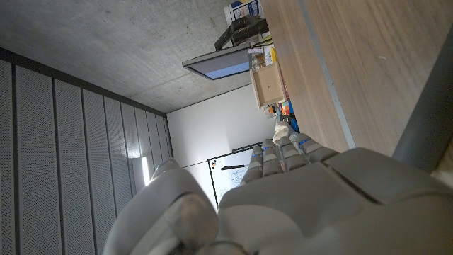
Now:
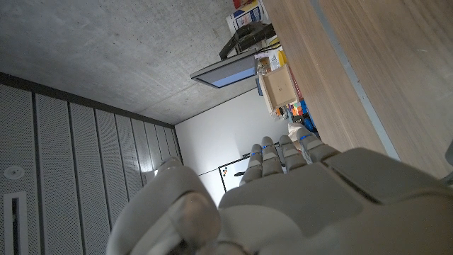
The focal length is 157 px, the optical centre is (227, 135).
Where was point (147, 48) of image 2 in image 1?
[140, 30]
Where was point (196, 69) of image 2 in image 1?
[190, 57]
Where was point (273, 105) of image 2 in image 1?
[261, 102]
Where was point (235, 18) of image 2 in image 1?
[232, 8]
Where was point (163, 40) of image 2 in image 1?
[158, 23]
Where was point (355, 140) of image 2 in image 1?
[328, 141]
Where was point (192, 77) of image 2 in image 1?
[184, 65]
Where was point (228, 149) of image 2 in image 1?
[218, 142]
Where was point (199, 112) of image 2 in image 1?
[193, 102]
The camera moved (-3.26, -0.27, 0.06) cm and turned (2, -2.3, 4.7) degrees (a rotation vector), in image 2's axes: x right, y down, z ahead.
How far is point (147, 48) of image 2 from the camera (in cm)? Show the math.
Same point in image 1: (140, 30)
Lens distortion: small, but non-square pixels can throw off triangulation
Depth ≈ 117.3 cm
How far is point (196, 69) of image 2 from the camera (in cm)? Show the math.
Same point in image 1: (190, 57)
Lens distortion: small, but non-square pixels can throw off triangulation
Depth ≈ 155.6 cm
